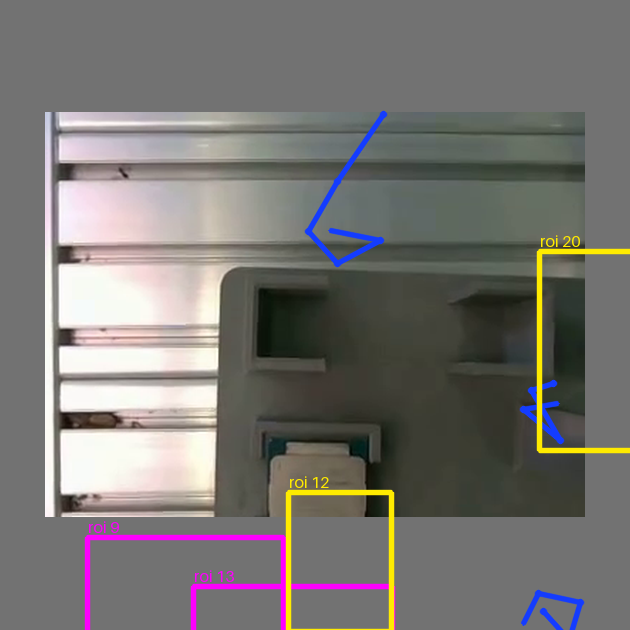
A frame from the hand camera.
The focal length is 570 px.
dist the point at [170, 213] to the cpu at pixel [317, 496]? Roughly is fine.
They're about 0.15m apart.
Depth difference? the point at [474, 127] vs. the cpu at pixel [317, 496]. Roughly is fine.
That's about 0.04m.
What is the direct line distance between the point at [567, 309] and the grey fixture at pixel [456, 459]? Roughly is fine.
Approximately 0.09m.
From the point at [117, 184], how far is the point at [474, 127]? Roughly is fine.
roughly 0.17m
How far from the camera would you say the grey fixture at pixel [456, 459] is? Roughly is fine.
Approximately 0.26m.
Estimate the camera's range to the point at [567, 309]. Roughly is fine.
Somewhere near 0.27m.
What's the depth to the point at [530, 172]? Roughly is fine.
0.28m from the camera.
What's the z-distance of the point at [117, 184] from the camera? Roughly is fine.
0.27m from the camera.
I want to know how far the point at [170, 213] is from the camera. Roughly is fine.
Its depth is about 0.27m.
